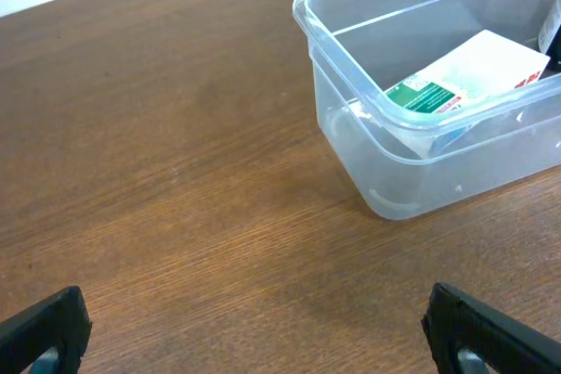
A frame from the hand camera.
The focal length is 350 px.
Which way is the box at (382, 27) from the gripper, left or right?
right

To have my jaws aim straight at the box at (382, 27), which way in my camera view: up or down?
up

